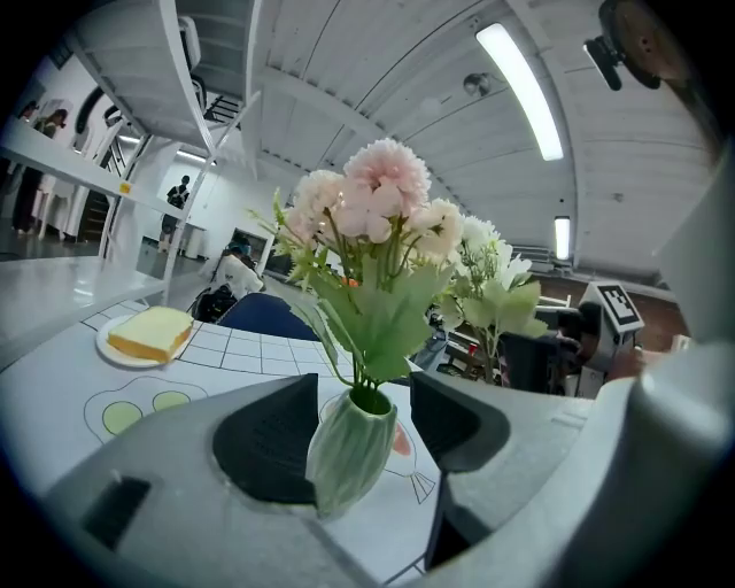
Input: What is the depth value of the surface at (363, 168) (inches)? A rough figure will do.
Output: Roughly 4 in.
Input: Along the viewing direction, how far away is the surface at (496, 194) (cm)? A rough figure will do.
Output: 210 cm, roughly.
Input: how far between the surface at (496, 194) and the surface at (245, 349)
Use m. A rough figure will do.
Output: 3.28 m or so.
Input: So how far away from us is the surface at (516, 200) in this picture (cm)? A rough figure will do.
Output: Estimated at 199 cm.
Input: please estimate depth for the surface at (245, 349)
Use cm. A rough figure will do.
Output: Maybe 31 cm.
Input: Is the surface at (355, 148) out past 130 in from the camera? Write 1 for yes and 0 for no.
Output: 0
